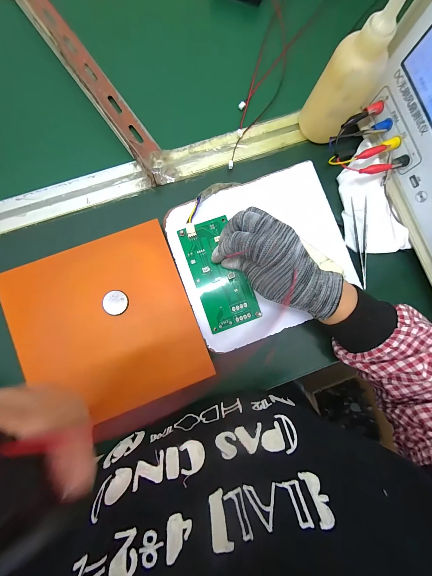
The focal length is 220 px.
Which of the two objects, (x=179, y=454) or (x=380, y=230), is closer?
(x=179, y=454)

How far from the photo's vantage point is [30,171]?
52.8cm

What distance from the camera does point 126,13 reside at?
1.147 feet

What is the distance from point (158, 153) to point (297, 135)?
196 mm

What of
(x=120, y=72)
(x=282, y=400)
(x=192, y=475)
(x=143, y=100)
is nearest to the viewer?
(x=192, y=475)

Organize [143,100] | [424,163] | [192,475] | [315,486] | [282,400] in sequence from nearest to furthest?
1. [315,486]
2. [192,475]
3. [282,400]
4. [424,163]
5. [143,100]

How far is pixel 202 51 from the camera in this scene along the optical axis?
0.414 metres

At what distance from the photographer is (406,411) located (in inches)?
9.25

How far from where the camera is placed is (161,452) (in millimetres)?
202

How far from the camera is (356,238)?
0.979 feet

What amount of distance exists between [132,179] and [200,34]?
0.331 m

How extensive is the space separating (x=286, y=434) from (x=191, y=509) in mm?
93

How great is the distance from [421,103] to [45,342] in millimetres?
488

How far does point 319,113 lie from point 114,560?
468 millimetres

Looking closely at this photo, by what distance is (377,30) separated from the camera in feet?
0.683

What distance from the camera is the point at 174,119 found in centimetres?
46.2

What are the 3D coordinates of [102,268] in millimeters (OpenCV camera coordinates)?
(-136, -23, 269)

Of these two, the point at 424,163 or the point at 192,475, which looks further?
the point at 424,163

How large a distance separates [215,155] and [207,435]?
336 millimetres

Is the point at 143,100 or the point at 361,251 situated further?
the point at 143,100

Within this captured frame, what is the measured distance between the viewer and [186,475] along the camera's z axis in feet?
0.617

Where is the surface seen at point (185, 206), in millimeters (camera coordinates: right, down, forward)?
(-39, -104, 286)

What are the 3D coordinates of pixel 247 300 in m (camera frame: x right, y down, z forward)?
(0.039, 0.016, 0.279)
